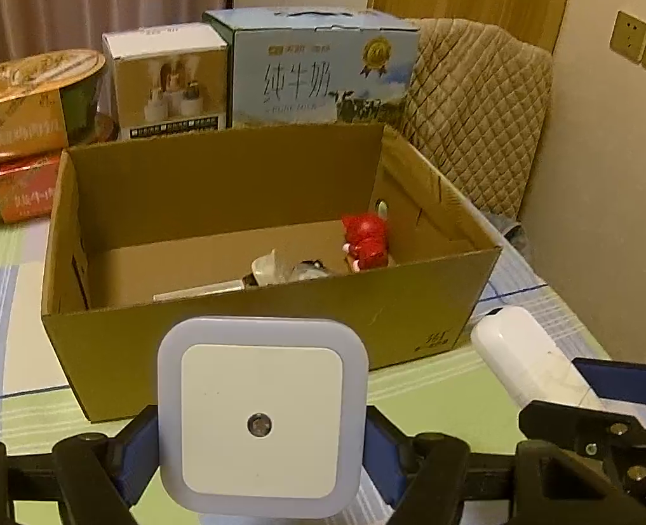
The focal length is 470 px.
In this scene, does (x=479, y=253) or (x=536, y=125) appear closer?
(x=479, y=253)

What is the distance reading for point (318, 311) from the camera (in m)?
0.317

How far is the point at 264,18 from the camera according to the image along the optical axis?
0.529 meters

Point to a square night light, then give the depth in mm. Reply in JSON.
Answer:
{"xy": [263, 419], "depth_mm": 131}

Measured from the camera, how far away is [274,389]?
131mm

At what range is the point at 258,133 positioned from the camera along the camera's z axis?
0.446 metres

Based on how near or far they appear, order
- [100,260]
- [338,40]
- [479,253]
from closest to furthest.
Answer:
[479,253]
[100,260]
[338,40]

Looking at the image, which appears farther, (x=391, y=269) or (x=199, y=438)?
(x=391, y=269)

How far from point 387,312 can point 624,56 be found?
0.838m

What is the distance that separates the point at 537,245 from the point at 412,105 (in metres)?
0.535

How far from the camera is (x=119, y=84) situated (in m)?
0.456

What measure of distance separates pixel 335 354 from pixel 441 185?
1.038ft

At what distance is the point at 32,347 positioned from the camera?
0.364 metres

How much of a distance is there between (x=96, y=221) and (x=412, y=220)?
31.8 cm

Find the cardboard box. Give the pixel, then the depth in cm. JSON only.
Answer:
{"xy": [274, 291], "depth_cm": 28.8}

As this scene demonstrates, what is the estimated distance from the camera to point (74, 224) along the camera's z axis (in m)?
0.365

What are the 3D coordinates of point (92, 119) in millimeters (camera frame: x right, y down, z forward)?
(-253, -166, 472)

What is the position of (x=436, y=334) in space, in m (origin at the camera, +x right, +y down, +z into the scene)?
(0.099, 0.060, 0.401)

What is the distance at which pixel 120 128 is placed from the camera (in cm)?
49.0
